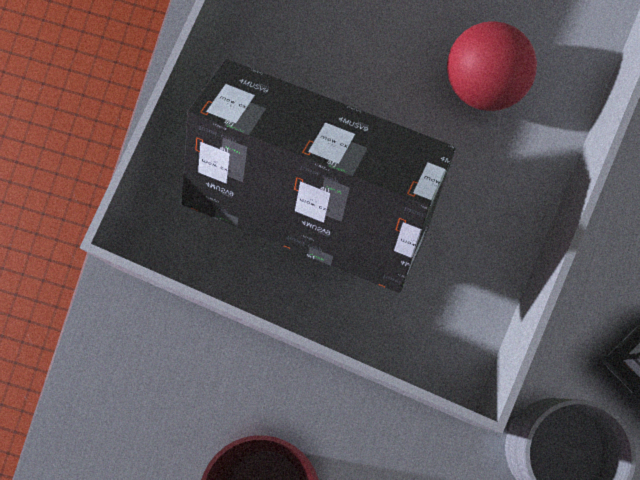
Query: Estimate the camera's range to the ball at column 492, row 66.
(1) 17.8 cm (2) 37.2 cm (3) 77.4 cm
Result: (3)
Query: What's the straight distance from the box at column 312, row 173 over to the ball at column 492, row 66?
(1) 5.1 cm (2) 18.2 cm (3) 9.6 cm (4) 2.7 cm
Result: (2)
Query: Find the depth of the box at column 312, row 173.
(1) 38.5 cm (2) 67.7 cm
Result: (2)
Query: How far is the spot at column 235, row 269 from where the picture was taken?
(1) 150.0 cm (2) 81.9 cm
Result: (2)
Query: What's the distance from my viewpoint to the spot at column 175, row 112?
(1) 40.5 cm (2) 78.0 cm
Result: (2)
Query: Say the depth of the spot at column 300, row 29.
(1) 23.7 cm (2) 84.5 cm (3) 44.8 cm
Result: (2)
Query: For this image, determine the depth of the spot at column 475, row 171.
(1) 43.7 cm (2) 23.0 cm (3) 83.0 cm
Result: (3)
